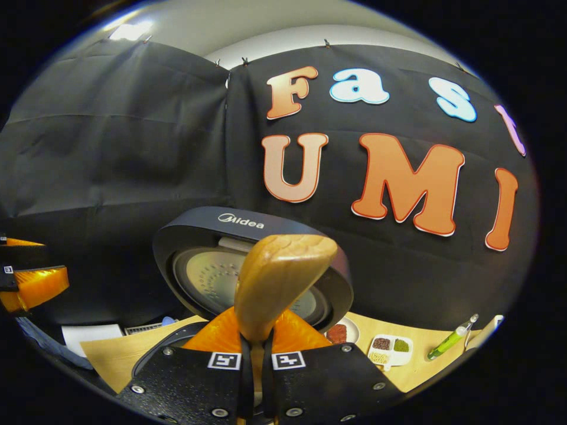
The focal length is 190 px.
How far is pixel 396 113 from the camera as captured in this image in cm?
47.8

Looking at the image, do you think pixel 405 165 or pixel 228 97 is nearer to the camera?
pixel 405 165

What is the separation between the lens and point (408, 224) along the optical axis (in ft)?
1.673

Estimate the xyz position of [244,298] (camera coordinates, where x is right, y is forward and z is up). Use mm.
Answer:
(-16, 73, -42)

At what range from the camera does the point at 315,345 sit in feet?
0.256

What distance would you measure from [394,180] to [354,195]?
15.0 centimetres

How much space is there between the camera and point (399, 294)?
1.696 feet

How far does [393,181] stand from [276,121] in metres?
0.524

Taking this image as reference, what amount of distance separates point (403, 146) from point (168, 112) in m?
1.075

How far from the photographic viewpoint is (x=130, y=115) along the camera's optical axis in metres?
0.565

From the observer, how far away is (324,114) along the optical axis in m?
0.592

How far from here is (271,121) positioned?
0.724m

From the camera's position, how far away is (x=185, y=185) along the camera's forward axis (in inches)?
34.92

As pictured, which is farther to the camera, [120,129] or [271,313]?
[120,129]

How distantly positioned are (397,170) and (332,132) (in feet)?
0.849

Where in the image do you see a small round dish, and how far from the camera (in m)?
(354, 332), 0.436 m

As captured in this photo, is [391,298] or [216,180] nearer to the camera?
[391,298]

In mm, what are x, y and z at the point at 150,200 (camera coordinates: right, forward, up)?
(-629, 748, 68)
